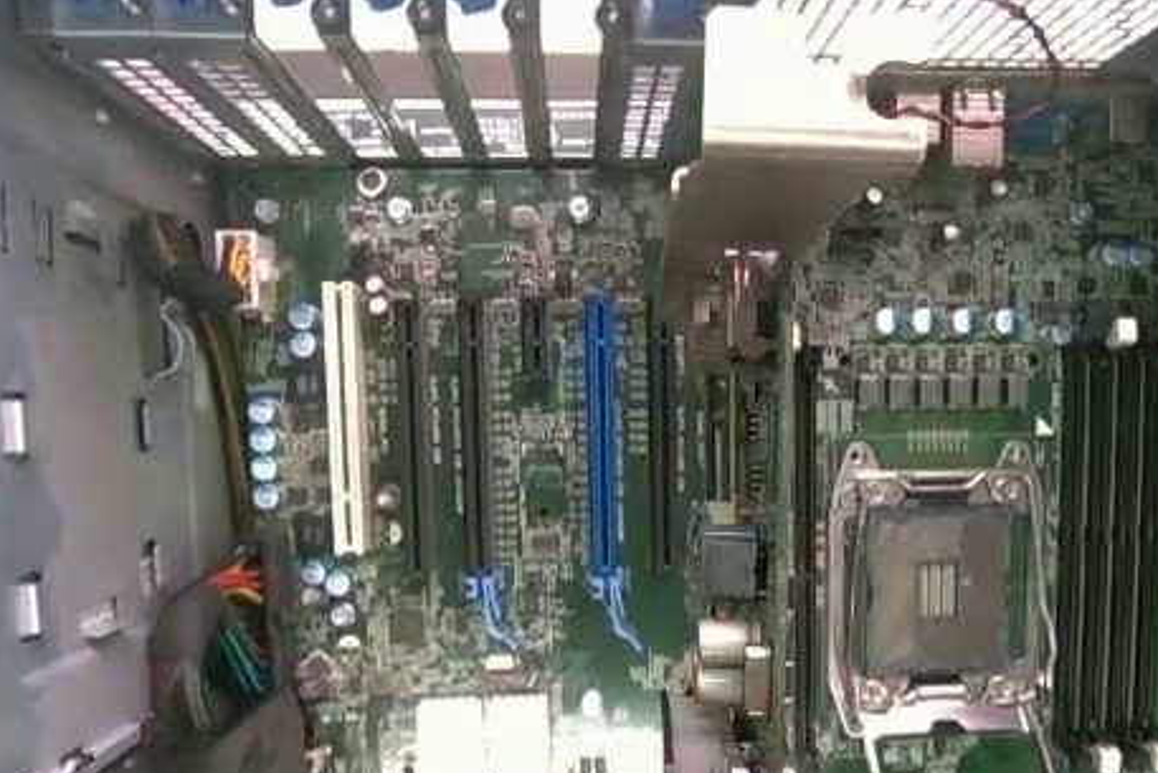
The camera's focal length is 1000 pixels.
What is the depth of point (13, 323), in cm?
20.6
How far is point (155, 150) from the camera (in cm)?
27.4
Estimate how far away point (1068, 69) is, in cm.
29.6
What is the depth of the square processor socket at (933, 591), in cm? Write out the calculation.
Physical size ≈ 6.1 cm
Opposite edges: (932, 680), (935, 505)
Size in pixels = √((935 - 932)² + (680 - 505)²) = 175 px
Distance from the camera = focal length × physical size / size in pixels = 1000 × 6.1 / 175 = 34.9 cm
